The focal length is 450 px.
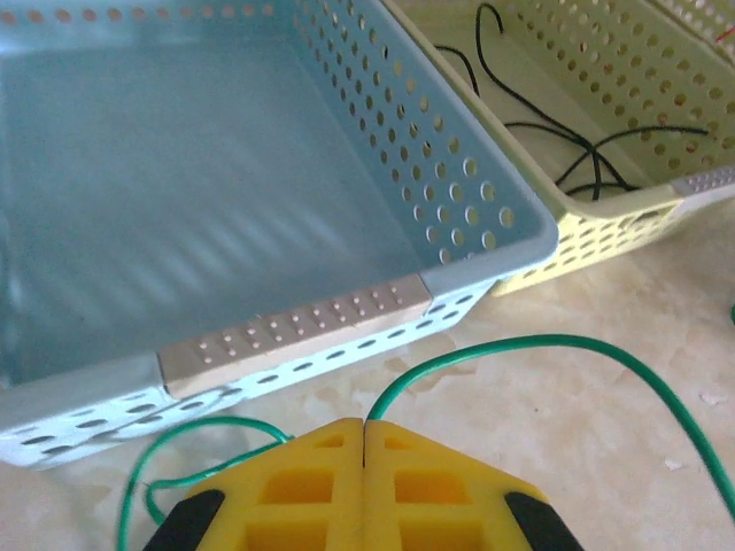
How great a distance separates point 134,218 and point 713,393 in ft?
1.062

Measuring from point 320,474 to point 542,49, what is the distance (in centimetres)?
43.1

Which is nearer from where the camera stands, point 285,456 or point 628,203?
point 285,456

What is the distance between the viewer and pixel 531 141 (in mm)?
336

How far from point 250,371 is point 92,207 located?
0.161 meters

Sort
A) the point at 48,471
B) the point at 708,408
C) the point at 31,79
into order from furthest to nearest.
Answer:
the point at 31,79 > the point at 708,408 > the point at 48,471

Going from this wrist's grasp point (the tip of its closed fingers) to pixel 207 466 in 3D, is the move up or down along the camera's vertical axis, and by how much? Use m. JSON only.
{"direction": "down", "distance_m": 0.040}

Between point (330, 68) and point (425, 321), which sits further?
point (330, 68)

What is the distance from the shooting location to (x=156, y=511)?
166 millimetres

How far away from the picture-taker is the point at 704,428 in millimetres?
231

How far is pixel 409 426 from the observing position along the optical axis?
7.97 inches

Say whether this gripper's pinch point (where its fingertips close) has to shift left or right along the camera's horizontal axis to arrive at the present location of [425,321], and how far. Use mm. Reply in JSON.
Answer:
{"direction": "right", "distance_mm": 28}

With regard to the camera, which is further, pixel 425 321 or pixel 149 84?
pixel 149 84

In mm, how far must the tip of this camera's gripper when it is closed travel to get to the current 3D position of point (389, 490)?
29

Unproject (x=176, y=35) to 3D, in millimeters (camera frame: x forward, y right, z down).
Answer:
(313, -128, -171)

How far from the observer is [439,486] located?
73 millimetres

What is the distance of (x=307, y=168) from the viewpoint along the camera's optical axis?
273mm

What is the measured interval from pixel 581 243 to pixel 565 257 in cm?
1.2

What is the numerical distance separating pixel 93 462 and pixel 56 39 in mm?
267

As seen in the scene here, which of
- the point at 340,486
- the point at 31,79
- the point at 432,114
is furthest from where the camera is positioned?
the point at 31,79

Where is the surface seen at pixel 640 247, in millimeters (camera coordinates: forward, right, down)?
(300, 187, -21)

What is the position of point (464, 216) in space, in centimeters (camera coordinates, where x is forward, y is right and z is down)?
(20.9, 4.8, -2.9)

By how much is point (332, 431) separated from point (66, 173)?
0.755ft

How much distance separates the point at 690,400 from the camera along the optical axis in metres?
0.240

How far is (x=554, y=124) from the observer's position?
352 mm

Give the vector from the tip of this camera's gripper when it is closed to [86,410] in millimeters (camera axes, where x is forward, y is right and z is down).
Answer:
(11, -65, -3)

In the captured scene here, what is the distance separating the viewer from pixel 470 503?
6.2 centimetres
